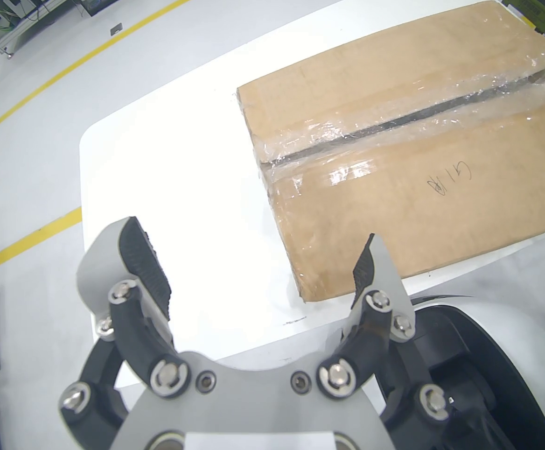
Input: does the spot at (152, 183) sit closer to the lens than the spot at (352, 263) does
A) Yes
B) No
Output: B)
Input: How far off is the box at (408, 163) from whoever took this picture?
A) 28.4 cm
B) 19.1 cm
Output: B)
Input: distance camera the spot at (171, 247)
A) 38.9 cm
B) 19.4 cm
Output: A)
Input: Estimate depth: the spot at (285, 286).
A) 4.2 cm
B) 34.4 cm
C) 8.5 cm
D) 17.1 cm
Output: B)
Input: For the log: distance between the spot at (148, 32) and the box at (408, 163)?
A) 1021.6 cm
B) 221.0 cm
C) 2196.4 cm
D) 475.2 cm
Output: B)
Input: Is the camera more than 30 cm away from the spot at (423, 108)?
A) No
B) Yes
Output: A)
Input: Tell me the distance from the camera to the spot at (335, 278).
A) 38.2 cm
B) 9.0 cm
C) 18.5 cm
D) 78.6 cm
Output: C)
